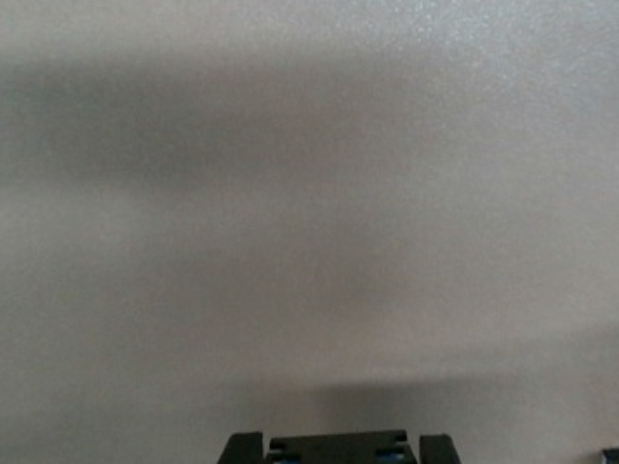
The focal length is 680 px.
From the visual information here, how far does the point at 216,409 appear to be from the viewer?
0.179m

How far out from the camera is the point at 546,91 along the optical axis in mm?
153

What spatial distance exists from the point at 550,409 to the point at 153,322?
10.6 cm

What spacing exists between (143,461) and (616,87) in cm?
15.3

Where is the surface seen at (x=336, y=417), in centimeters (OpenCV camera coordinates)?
(0.7, 4.9, 17.8)

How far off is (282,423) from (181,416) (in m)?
0.026

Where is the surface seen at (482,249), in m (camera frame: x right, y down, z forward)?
(0.043, 0.004, 0.164)

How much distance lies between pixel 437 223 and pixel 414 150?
1.9cm

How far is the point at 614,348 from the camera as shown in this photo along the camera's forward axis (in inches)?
6.64

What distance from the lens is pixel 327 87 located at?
0.156 metres

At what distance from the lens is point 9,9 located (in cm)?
15.6

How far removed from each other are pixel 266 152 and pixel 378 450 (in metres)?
0.073

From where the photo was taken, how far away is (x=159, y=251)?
168 mm

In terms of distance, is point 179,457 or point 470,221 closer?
point 470,221

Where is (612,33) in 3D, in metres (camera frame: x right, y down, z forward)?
(0.070, -0.046, 0.148)

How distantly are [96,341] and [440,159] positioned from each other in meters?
0.097

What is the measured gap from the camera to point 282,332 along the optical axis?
0.172 meters

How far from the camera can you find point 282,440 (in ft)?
0.521

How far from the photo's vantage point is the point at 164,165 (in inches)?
6.41

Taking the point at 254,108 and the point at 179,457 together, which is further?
the point at 179,457

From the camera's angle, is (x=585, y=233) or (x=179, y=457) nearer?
(x=585, y=233)
